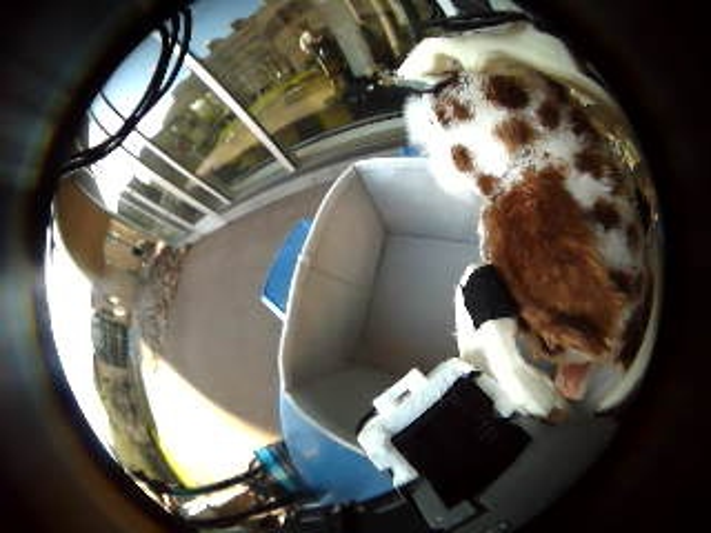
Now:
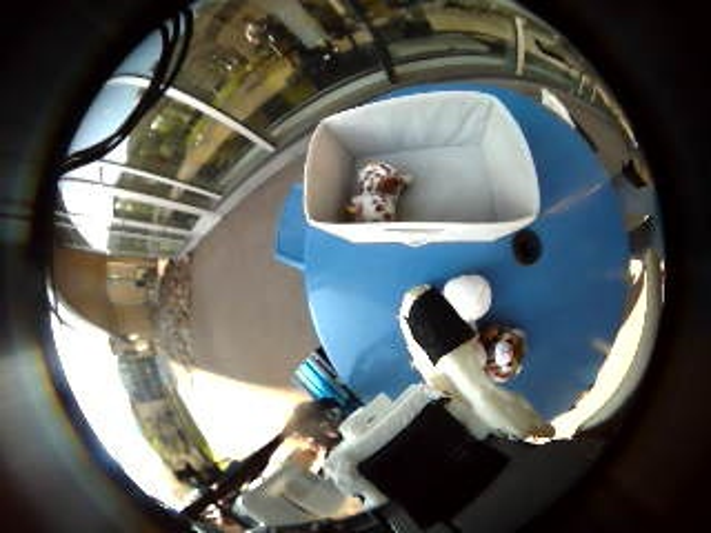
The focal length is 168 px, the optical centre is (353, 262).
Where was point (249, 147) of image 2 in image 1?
[270, 161]
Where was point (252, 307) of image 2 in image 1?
[229, 329]
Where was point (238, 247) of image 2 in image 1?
[233, 261]
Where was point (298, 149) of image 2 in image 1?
[319, 178]
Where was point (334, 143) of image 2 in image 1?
[362, 208]
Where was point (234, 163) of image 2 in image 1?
[253, 172]
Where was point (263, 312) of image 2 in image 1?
[239, 338]
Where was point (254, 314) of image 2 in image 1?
[229, 336]
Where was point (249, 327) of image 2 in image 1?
[222, 348]
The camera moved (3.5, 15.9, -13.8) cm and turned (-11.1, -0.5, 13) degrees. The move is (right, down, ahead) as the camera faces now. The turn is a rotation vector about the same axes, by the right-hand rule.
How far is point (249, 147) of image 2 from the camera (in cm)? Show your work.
Match in image 1: (270, 161)
Lens distortion: too large to triangulate
Estimated depth: about 145.8 cm
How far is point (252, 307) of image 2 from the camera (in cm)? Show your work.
Match in image 1: (229, 329)
Lens distortion: too large to triangulate
Estimated depth: about 167.0 cm
